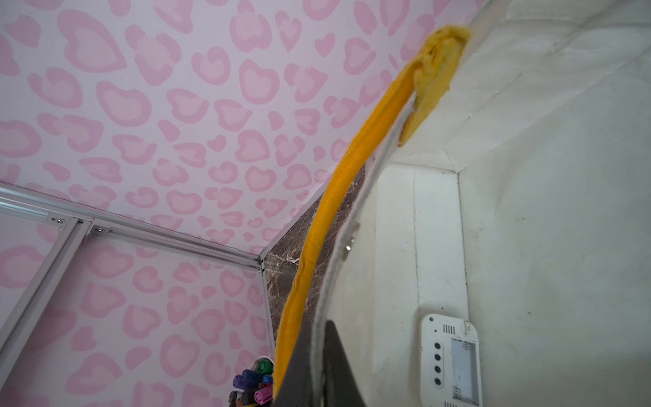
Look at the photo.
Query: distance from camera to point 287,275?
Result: roughly 54.9 centimeters
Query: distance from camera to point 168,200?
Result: roughly 50.5 centimeters
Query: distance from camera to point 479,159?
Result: roughly 27.3 centimeters
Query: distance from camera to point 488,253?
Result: roughly 25.4 centimeters
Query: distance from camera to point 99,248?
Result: roughly 45.6 centimeters
